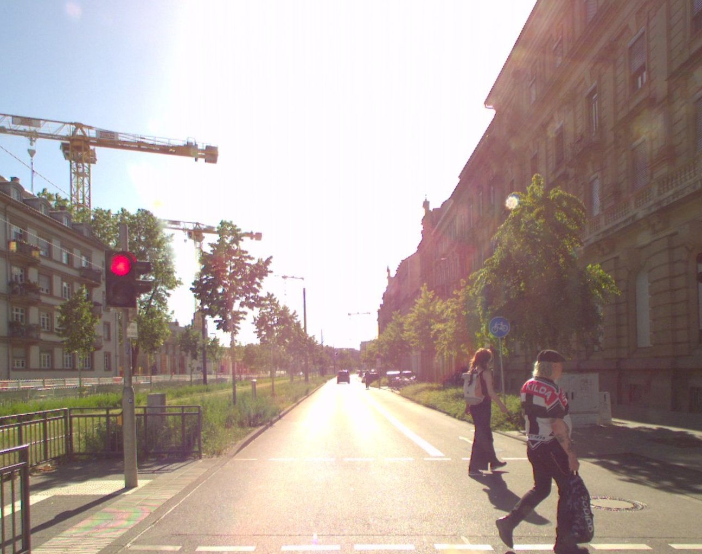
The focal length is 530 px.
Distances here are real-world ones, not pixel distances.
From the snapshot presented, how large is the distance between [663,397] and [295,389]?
1985 cm

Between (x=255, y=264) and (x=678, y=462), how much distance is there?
12174 mm

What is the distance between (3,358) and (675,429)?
41921 millimetres

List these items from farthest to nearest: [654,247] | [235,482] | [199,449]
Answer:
[654,247]
[199,449]
[235,482]

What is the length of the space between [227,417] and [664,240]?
14655mm

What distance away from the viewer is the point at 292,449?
1036 cm

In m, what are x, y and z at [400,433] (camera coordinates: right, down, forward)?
(1.23, 3.94, 13.00)

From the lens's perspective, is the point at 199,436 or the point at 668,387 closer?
the point at 199,436

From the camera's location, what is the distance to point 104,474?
7.64 metres

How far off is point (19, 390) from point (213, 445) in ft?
68.0

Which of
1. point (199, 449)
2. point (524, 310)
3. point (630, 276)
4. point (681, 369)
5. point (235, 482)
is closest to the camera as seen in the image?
point (235, 482)

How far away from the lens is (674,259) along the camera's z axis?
17188mm

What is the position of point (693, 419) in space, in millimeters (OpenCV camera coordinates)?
(9099, 3778, 13958)

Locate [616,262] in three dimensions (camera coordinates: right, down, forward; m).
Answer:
(9.91, -0.40, 20.52)

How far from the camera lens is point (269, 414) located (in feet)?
50.2

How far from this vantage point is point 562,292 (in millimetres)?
15382

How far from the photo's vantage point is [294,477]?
7356mm

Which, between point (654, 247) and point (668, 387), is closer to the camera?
point (668, 387)

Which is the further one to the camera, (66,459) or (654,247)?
(654,247)

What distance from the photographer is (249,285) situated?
16605mm

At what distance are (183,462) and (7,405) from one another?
16975 millimetres

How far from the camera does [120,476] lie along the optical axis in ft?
24.5

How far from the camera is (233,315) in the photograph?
16655 mm
